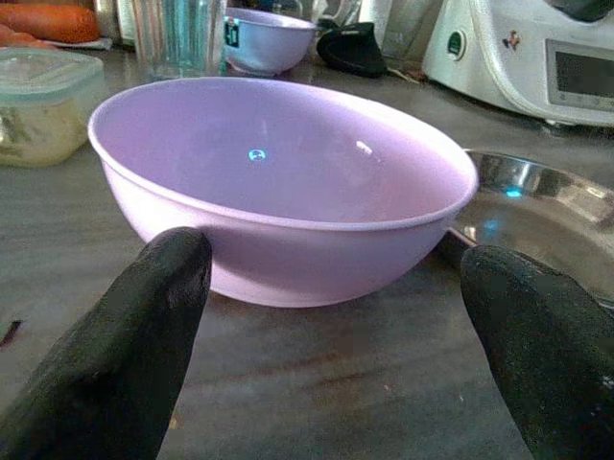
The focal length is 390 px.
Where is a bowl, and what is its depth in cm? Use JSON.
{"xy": [318, 191], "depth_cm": 19.5}
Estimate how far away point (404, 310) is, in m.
0.168
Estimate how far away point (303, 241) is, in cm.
9.5
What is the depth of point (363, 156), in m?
0.198
